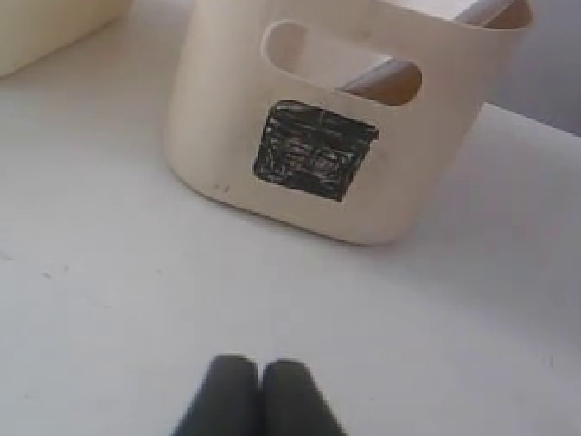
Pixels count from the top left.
Input: Give me the range from the camera to the square bin at x=343, y=97.
a. 42.2 cm b. 26.6 cm
Output: a
Input: Range to the spot at x=512, y=381?
a. 43.6 cm b. 71.9 cm
Output: a
Input: How far does the square bin at x=343, y=97 sit from the spot at x=130, y=308?
a. 5.0 cm b. 14.6 cm c. 2.9 cm d. 8.5 cm
Output: b
Input: What's the range from the camera to the spot at x=256, y=63?
a. 41.7 cm b. 19.0 cm c. 91.5 cm
Output: a
Input: what is distance between the spot at x=256, y=63 and the spot at x=355, y=310
a. 60.8 cm b. 13.6 cm c. 37.0 cm d. 22.4 cm
Output: b
Input: Not the pixel distance, the real one: how far is the spot at x=332, y=19 from the spot at x=512, y=381?
a. 10.1 cm b. 5.1 cm c. 20.1 cm
Output: c
Input: Does the spot at x=332, y=19 fall at a range of less than 70 cm from the camera?
a. Yes b. No
Output: a
Input: Find the depth of the spot at x=462, y=83.
a. 87.7 cm b. 41.8 cm
Output: b
